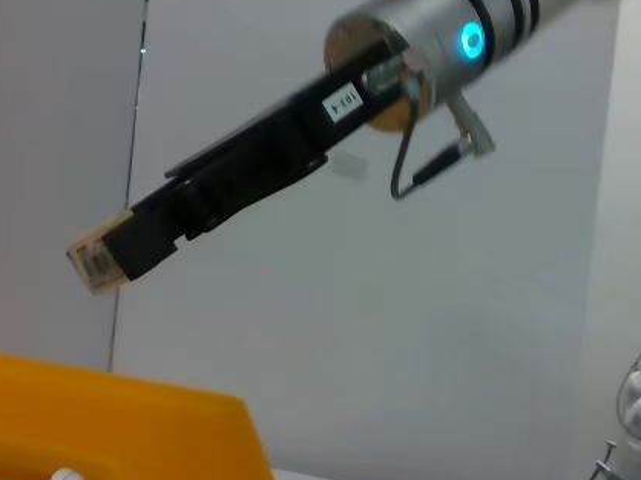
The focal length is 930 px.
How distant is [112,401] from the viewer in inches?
19.67

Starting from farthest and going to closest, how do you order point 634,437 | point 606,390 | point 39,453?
point 606,390, point 634,437, point 39,453

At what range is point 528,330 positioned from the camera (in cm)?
77.9

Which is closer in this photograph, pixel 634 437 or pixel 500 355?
pixel 500 355

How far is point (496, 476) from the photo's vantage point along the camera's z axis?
784 millimetres

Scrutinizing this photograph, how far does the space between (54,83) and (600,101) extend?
0.434 m

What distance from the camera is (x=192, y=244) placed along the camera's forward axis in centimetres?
82.7

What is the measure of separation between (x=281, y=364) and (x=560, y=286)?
24.3 centimetres

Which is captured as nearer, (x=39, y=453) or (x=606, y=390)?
(x=39, y=453)

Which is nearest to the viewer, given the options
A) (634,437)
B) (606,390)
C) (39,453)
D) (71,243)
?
(39,453)

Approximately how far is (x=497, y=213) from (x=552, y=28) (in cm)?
15.8

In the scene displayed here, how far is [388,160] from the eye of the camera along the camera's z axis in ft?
2.618

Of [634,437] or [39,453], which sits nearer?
[39,453]

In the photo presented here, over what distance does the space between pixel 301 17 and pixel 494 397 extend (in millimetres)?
363

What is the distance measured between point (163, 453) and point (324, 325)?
12.91 inches

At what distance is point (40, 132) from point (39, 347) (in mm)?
167

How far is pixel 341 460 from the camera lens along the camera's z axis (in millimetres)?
805

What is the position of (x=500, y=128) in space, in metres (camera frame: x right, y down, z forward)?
(0.149, -0.093, 0.783)

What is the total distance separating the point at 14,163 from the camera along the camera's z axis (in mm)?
661

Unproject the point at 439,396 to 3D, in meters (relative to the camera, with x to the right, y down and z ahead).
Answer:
(0.099, 0.131, 0.790)

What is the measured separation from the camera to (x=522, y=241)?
780 millimetres

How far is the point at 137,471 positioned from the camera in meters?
0.497

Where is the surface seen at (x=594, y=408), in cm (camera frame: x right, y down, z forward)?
(68.4, 42.3, 240.0)
